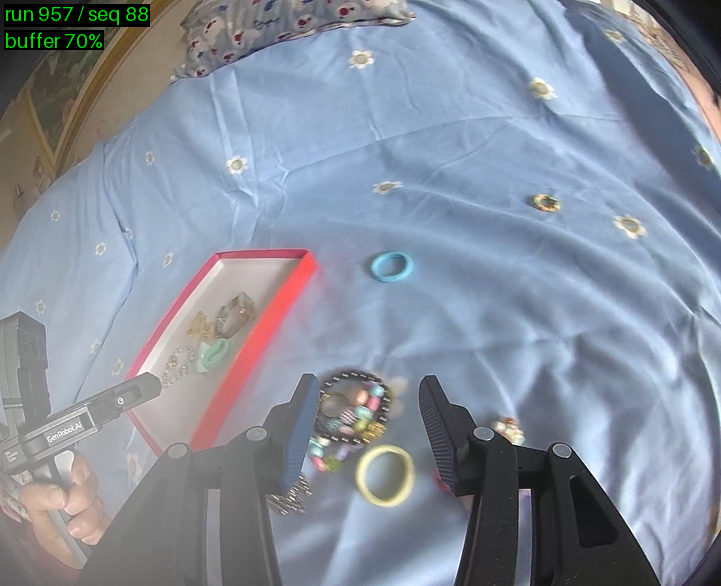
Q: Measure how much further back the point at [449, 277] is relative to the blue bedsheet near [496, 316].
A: approximately 3.7 cm
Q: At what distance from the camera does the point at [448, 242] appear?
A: approximately 25.5 cm
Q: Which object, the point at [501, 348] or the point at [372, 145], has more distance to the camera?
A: the point at [372, 145]
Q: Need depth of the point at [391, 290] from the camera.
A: approximately 25.6 cm
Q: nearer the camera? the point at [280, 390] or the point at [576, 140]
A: the point at [280, 390]
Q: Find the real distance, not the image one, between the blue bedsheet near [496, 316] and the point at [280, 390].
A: approximately 18.9 cm
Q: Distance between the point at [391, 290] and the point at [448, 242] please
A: approximately 7.4 cm
